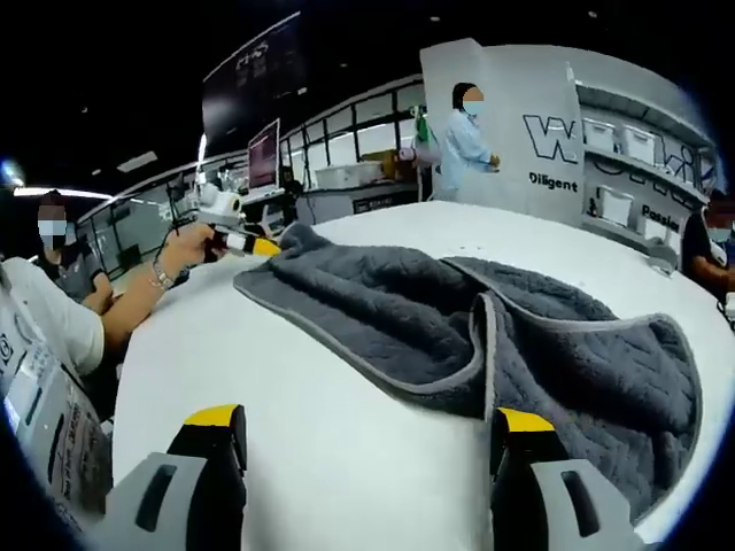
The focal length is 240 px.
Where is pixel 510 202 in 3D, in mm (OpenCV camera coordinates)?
(1454, -959, 2046)

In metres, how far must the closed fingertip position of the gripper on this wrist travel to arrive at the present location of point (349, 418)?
0.05

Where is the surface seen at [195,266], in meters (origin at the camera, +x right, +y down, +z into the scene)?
(-0.459, -0.077, 0.520)

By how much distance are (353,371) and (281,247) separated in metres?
0.29

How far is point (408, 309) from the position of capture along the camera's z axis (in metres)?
0.21

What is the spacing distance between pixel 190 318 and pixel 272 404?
235 mm

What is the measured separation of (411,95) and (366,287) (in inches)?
153.68

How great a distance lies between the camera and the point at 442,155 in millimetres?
2036

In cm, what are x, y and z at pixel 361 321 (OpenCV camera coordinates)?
(-0.8, 2.5, 23.3)

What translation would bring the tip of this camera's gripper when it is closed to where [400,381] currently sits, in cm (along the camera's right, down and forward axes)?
(1.1, 0.6, 3.5)

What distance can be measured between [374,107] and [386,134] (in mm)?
606

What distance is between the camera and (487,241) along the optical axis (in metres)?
0.47

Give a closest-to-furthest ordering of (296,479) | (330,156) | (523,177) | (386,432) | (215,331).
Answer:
(296,479) < (386,432) < (215,331) < (523,177) < (330,156)

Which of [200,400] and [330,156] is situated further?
[330,156]

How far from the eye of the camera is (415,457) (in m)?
0.12

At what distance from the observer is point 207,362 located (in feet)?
0.68

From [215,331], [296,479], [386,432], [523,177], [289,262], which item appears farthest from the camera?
[523,177]

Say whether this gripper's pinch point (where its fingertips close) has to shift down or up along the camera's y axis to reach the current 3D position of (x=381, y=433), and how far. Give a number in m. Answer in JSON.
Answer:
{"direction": "down", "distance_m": 0.035}

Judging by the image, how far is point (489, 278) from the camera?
209mm

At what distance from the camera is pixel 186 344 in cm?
23.3

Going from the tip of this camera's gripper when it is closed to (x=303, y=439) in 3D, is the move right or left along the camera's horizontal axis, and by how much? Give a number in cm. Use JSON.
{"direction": "left", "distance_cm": 5.5}

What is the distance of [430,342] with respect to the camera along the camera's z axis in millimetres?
184

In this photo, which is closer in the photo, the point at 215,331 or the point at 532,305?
the point at 532,305

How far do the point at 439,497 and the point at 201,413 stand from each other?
128 millimetres

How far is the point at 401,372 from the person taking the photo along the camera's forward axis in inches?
6.79

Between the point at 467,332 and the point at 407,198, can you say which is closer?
the point at 467,332

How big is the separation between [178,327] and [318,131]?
5517mm
